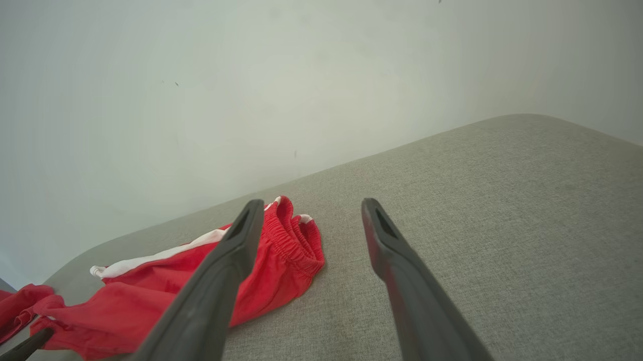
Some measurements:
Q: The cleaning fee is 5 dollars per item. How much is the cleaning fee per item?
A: The cleaning fee is 5 dollars per item.
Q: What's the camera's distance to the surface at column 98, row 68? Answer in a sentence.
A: The camera is 49.9 cm from the surface at column 98, row 68.
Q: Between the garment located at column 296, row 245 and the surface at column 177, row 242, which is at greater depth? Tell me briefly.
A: The surface at column 177, row 242, by depth.
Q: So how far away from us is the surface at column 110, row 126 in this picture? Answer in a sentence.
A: It's roughly 55.5 cm from the lens.
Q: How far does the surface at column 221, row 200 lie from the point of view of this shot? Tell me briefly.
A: 63.3 cm, roughly.
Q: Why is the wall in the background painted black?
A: It isn't; the wall is pale.
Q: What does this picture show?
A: A red and white piece of clothing lies crumpled on a grey surface in front of a plain wall, with two dark gripper fingers in the foreground.
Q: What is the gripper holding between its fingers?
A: Nothing; its fingers are open.
